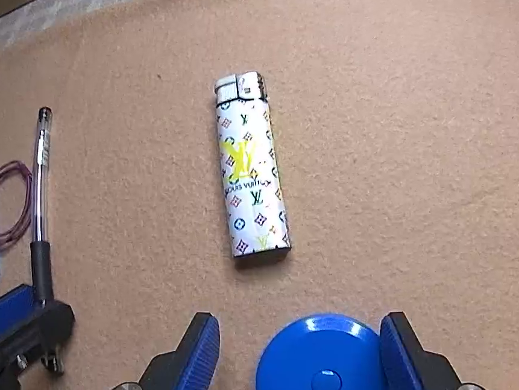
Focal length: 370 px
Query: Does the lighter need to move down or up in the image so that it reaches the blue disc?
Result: Down
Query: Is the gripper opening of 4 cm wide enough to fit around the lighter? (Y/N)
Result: Y
